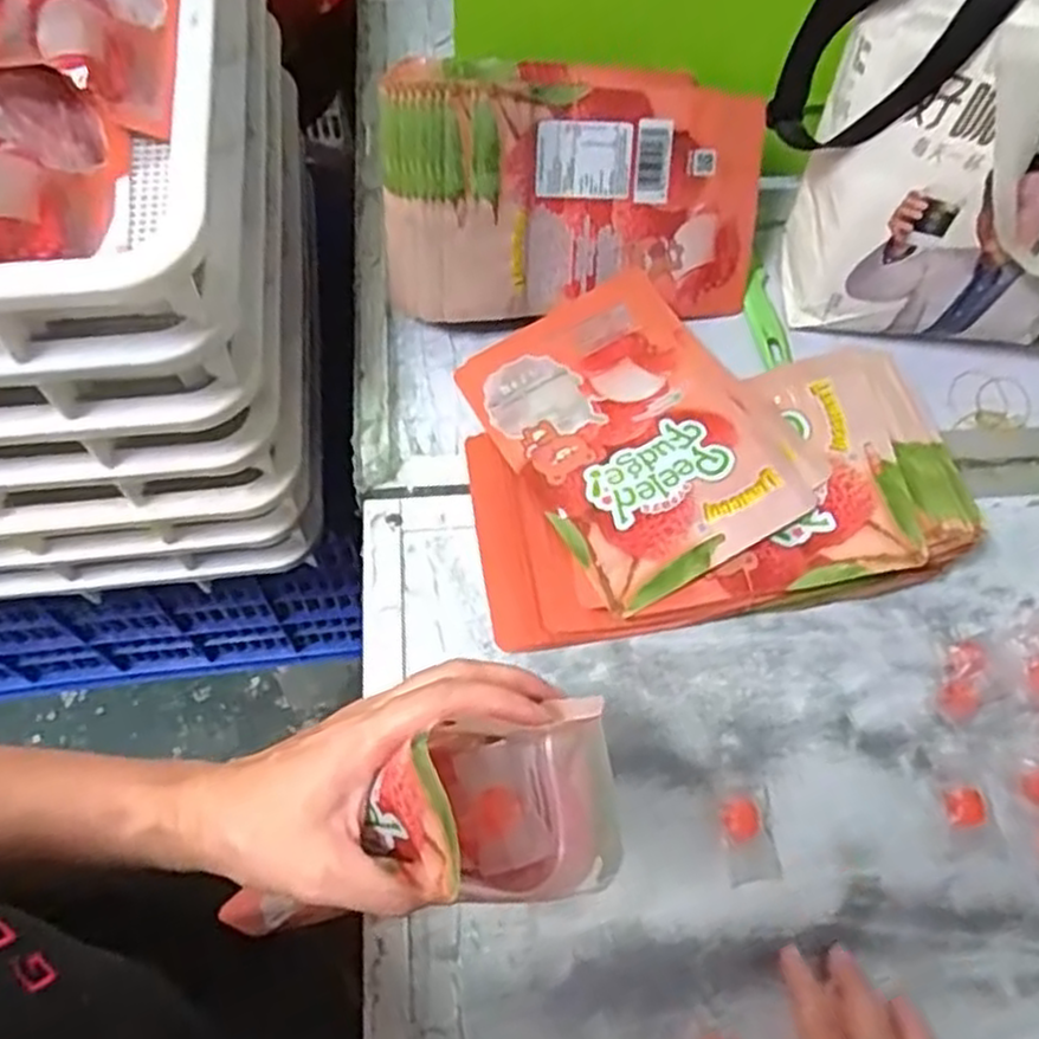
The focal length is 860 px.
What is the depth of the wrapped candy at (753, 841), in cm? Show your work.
Edge pixels: (739, 785), (758, 881)
True size ≈ 5.8 cm
Size in the image = √((758 − 739)² + (881 − 785)²) = 98 px
Distance = focal length × true size ÷ size in the image = 860 × 5.8 ÷ 98 = 50.9 cm
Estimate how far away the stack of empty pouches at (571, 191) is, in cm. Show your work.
Edge pixels: (382, 191), (757, 191)
True size ≈ 27.4 cm
Size in the image = 757 − 382 = 375 px
Distance = focal length × true size ÷ size in the image = 860 × 27.4 ÷ 375 = 62.8 cm
